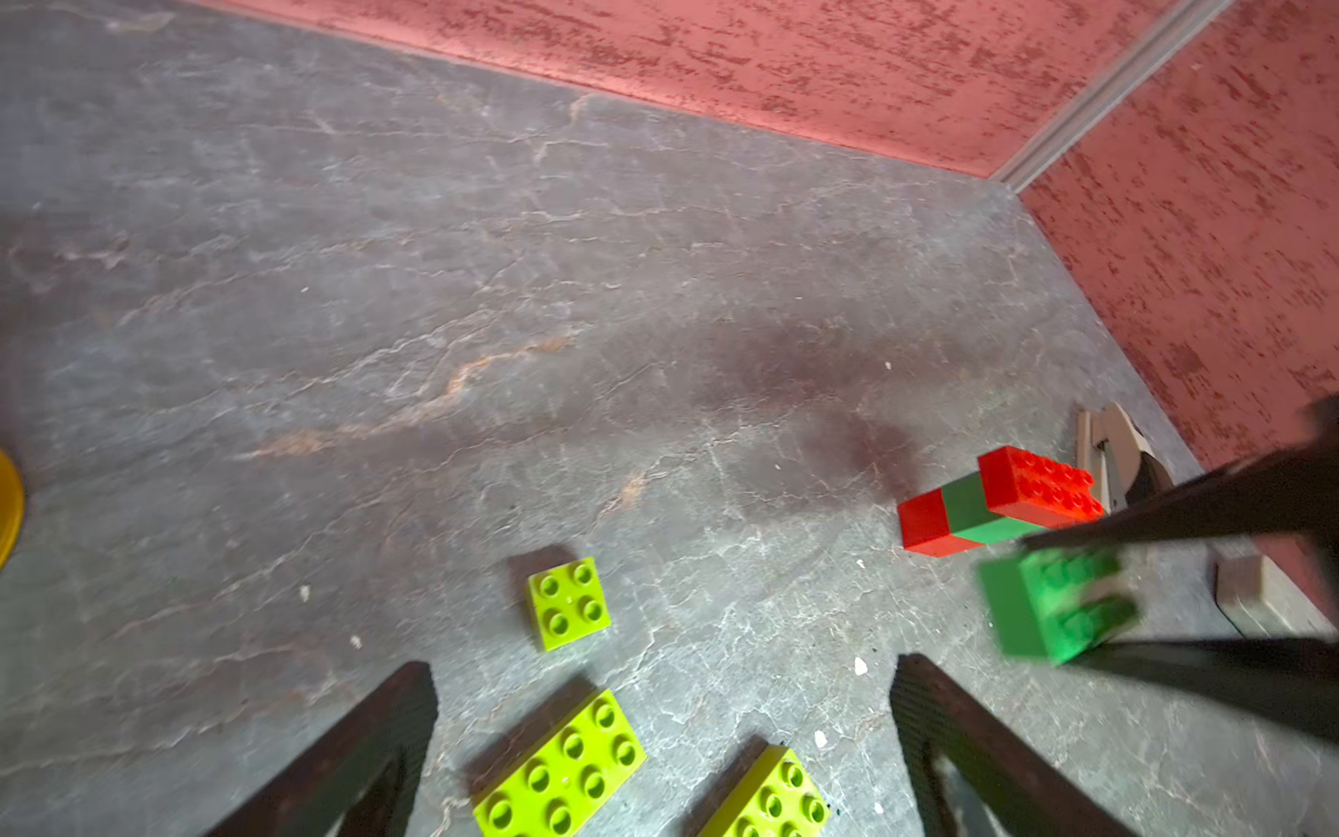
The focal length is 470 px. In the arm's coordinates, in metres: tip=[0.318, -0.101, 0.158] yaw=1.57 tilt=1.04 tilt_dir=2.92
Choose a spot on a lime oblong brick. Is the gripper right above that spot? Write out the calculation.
Lime oblong brick: at (561, 768)
Where the gripper would land: (547, 697)
Error right in the picture ≈ 0.005 m
Error up in the picture ≈ -0.024 m
Picture right, in the arm's axes = (cos(yaw), sin(yaw)) = (cos(1.57), sin(1.57)) = (0.001, 1.000)
Picture up, in the arm's axes = (-sin(yaw), cos(yaw)) = (-1.000, 0.001)
Move = error right × picture right + error up × picture up = 0.005 × (0.001, 1.000) + (-0.024) × (-1.000, 0.001) = (0.024, 0.005) m
New position = tip + move = (0.318, -0.101) + (0.024, 0.005) = (0.342, -0.096) m
Distance to move = √(0.024² + 0.005²) = 0.025 m
Lined up (within 0.02 m)? 0.025 ≥ 0.02, so no
